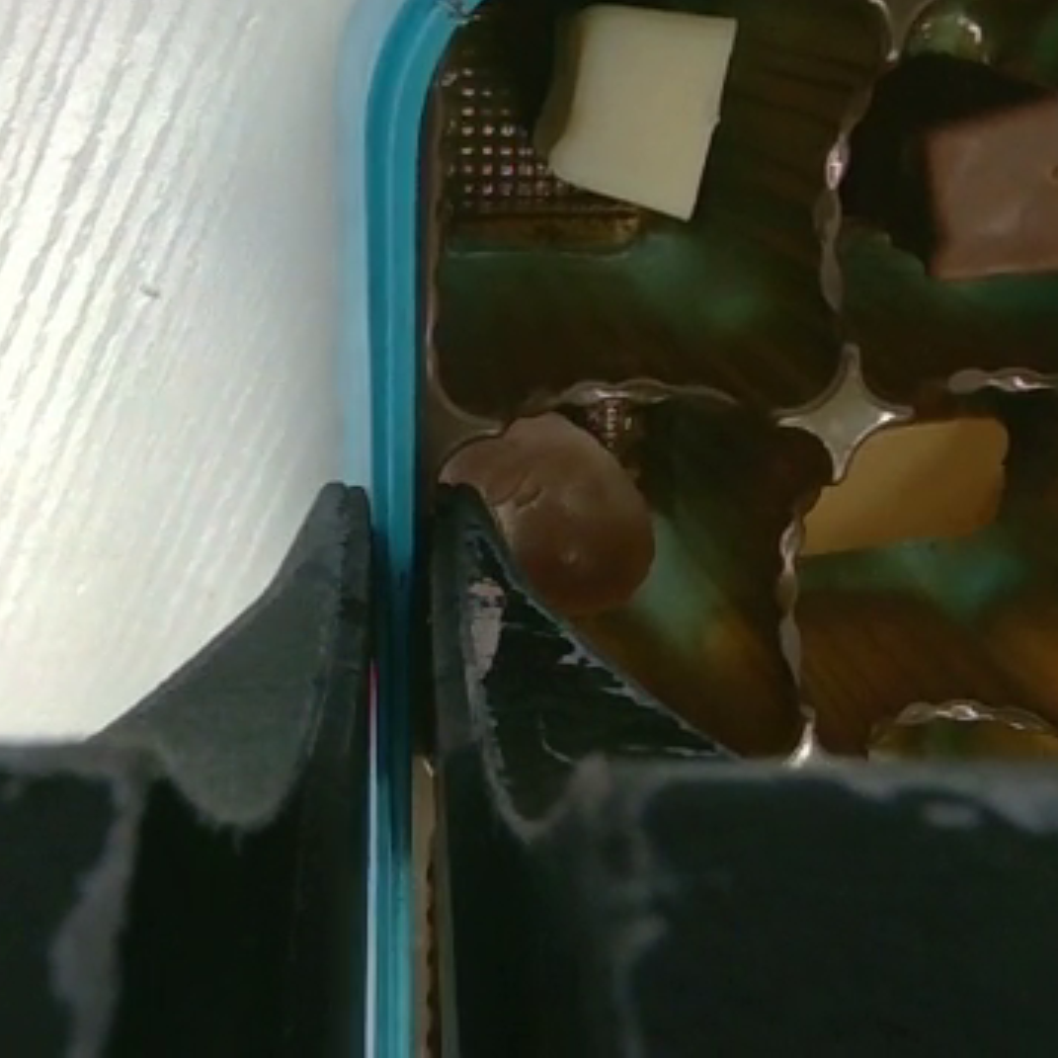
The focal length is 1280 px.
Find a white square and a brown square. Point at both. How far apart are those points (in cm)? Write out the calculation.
White square: pixel (638, 105), depth ≈ 14.4 cm
Brown square: pixel (1000, 188), depth ≈ 14.5 cm
Offset across the image ≈ 4.2 cm
Depth offset = 14.5 − 14.4 = 0.1 cm
Distance = √(offset across the image² + depth offset²) = √(4.2² + 0.1²) = 4.2 cm
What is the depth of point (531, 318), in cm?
15.7
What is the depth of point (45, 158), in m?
0.172
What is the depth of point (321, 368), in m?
0.183
